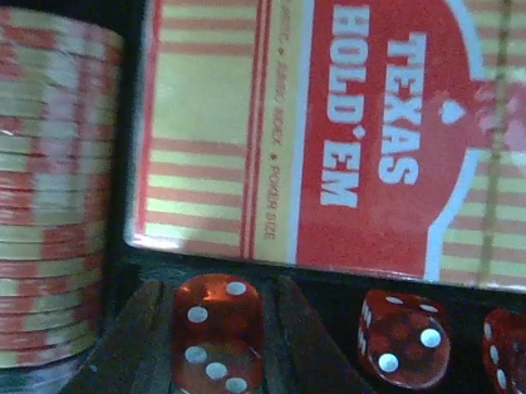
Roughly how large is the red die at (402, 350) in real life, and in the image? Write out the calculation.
Real span ≈ 1.8 cm
Opposite edges: (397, 384), (411, 295)
Span in the image = √((411 - 397)² + (384 - 295)²) = 90 px
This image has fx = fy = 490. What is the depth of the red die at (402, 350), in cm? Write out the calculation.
Distance = focal length · real span / span in the image = 490 · 1.8 / 90 = 9.8 cm
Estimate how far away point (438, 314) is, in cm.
9.9
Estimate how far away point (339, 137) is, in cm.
9.5
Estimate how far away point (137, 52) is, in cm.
10.8
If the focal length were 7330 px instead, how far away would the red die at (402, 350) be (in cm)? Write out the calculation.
Distance = focal length · real span / span in the image = 7330 · 1.8 / 90 = 146.6 cm
